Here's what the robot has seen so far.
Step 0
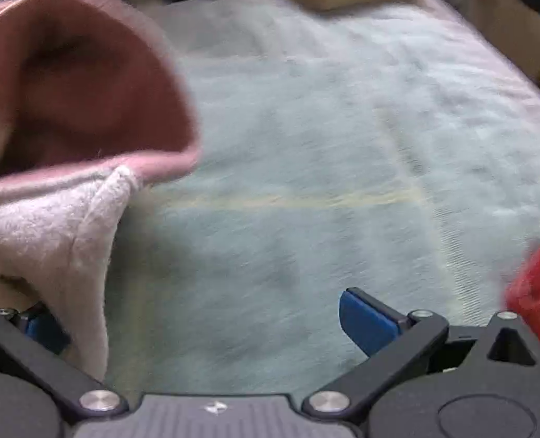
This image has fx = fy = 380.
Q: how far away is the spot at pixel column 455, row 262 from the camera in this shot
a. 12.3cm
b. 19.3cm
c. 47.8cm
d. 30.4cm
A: b
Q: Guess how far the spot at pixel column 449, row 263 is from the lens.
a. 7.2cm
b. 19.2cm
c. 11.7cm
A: b
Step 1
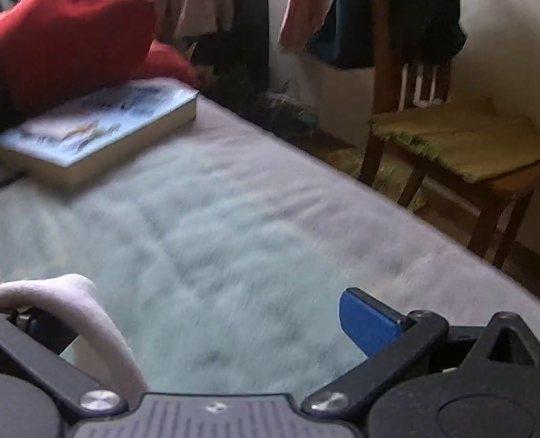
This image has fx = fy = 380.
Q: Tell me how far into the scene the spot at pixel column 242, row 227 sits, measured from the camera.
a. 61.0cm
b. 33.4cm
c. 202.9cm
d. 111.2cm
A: b
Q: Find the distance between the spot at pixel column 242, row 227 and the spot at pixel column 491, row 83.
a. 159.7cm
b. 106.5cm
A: b
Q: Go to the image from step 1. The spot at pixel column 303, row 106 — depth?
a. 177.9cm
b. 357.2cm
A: a
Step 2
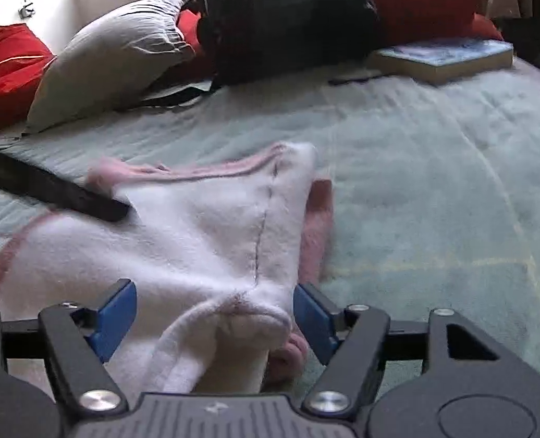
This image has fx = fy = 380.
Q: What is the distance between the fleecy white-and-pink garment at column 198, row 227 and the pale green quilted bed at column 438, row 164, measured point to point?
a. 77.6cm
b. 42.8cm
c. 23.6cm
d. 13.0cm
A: c
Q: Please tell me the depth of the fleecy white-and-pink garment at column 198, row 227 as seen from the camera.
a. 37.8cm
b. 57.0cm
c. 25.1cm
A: c
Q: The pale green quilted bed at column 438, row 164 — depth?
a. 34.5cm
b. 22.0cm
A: a
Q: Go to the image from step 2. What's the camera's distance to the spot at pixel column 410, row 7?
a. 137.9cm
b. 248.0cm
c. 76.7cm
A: c
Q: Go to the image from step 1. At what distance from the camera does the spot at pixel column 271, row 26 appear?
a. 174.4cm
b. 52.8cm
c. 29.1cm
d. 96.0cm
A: a
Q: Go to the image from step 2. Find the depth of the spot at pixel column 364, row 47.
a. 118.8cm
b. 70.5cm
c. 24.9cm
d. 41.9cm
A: b
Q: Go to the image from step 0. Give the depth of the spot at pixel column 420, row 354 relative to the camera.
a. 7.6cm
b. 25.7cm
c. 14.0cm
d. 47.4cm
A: a
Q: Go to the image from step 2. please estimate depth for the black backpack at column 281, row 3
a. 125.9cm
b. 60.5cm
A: b
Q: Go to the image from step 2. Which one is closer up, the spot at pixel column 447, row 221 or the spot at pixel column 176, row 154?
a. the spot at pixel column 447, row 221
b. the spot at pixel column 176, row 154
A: a
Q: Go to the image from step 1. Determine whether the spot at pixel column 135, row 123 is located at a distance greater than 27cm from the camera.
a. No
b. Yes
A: b
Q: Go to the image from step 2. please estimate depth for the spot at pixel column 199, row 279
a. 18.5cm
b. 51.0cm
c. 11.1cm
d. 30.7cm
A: a
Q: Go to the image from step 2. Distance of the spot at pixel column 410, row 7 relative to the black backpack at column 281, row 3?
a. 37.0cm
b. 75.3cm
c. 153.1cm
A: a
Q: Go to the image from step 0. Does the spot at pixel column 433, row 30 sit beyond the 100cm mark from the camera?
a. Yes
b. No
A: b
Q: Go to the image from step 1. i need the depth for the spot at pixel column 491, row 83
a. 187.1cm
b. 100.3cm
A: b
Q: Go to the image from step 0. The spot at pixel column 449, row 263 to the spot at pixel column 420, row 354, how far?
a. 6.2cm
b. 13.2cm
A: b
